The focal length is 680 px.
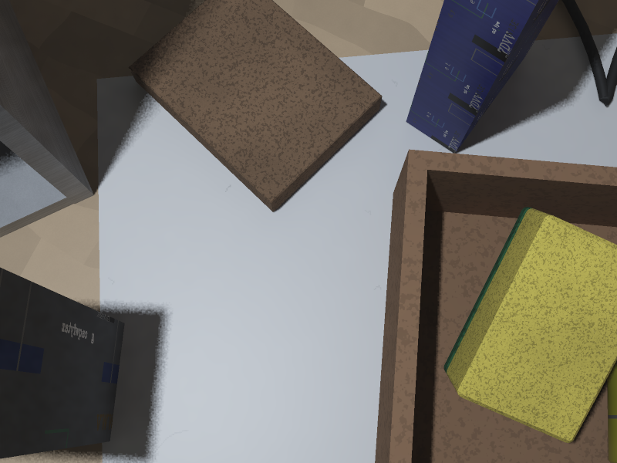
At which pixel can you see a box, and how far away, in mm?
(257, 92), 427 mm

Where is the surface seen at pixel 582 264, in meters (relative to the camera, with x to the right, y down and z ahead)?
(0.123, 0.015, 0.306)

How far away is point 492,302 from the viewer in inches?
12.68

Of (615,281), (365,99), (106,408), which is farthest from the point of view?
(365,99)

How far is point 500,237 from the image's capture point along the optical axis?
1.380ft

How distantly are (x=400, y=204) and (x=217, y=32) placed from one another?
0.555 feet

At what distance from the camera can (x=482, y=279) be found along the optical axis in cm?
41.4

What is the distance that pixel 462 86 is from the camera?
0.363 meters

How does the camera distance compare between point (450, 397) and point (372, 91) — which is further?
point (372, 91)

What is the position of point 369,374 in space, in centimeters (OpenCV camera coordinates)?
(3.6, 8.5, 40.4)

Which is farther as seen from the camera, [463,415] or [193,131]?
[193,131]

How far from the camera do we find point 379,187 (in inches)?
17.04

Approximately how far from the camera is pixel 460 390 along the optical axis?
31.6 centimetres

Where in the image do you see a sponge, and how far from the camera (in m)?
(541, 327), 0.310 m

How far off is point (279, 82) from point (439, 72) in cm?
10.9

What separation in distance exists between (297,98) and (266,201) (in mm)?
68

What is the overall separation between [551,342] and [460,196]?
0.110 metres

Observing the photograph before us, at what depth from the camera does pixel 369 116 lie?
17.35 inches

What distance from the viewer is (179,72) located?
16.98 inches
